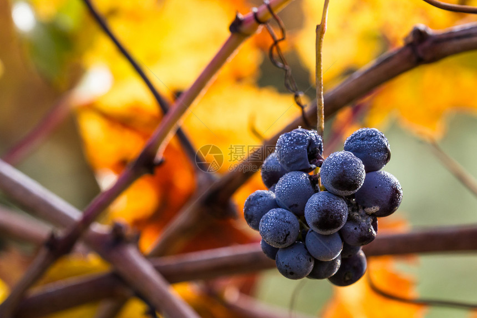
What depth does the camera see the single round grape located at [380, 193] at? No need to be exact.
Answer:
Around 225 millimetres.
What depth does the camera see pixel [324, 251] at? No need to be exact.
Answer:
Around 225 millimetres.
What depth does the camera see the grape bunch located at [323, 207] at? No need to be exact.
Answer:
Around 217 millimetres.
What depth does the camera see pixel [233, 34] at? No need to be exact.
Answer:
Around 296 millimetres.
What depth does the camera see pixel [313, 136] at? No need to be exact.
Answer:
Around 232 millimetres.
